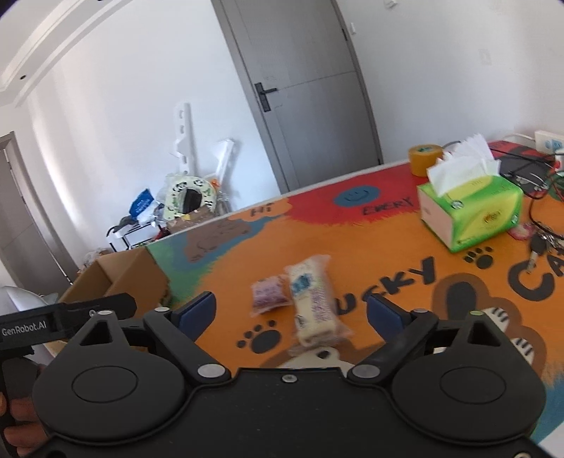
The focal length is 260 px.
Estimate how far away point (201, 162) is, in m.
1.904
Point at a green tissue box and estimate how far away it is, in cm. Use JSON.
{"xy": [472, 211], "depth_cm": 25.0}
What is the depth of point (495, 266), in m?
0.235
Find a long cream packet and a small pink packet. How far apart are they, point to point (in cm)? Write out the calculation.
Long cream packet: at (314, 305), depth ≈ 25.1 cm
Small pink packet: at (270, 294), depth ≈ 30.1 cm
Gap in the image plane ≈ 4.6 cm
Depth gap = 30.1 - 25.1 = 5.0 cm
Straight-line distance = √(gap in the image plane² + depth gap²) = √(4.6² + 5.0²) = 6.8 cm
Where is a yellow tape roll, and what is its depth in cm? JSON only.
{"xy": [425, 159], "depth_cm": 46.6}
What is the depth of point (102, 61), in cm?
141.2
